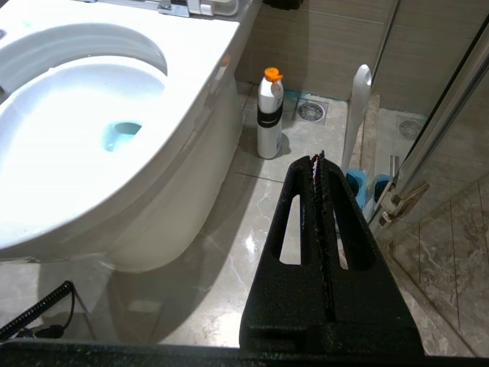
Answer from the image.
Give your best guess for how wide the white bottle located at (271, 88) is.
around 58 mm
